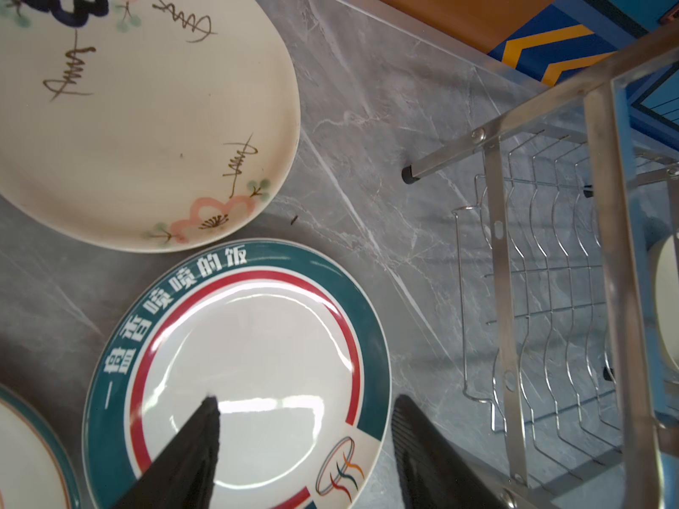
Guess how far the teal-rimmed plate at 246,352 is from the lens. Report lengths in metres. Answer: That's 0.205 m.
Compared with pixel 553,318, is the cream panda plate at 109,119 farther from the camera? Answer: No.
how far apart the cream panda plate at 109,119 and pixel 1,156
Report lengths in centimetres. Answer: 5.8 cm
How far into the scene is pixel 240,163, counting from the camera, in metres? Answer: About 0.203 m from the camera.
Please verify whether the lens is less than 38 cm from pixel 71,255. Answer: Yes.
